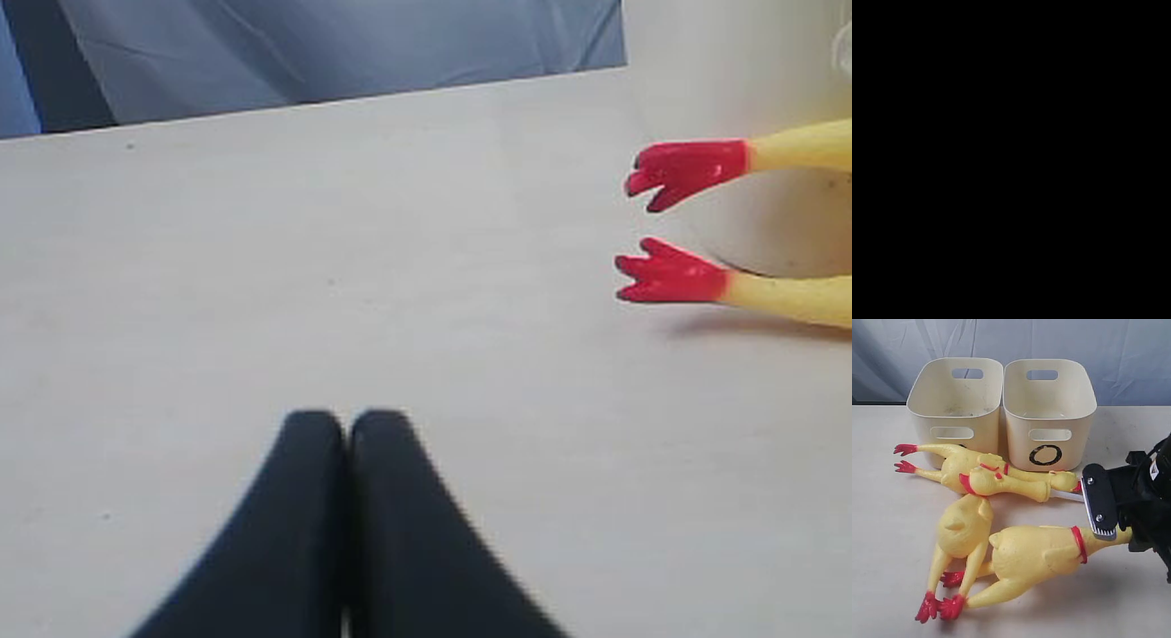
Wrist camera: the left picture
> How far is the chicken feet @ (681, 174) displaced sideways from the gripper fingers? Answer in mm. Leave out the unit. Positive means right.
125
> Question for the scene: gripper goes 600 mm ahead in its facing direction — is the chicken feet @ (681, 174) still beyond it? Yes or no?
No.
